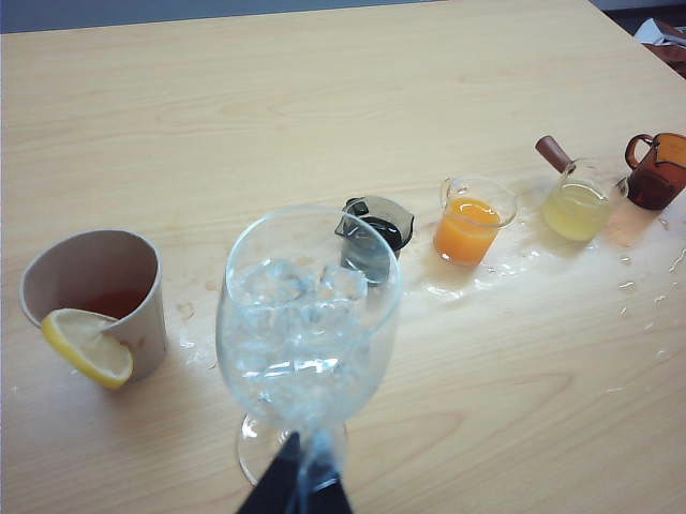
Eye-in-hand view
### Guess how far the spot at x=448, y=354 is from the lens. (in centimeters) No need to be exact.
About 39 centimeters from the camera.

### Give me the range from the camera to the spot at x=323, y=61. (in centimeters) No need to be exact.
The spot at x=323, y=61 sits about 61 centimeters away.

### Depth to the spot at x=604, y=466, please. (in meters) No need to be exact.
0.35 meters or so.

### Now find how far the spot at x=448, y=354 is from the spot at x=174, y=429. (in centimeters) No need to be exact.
I get 21 centimeters.

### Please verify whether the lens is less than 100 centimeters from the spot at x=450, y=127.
yes

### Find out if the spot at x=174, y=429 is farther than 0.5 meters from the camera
no

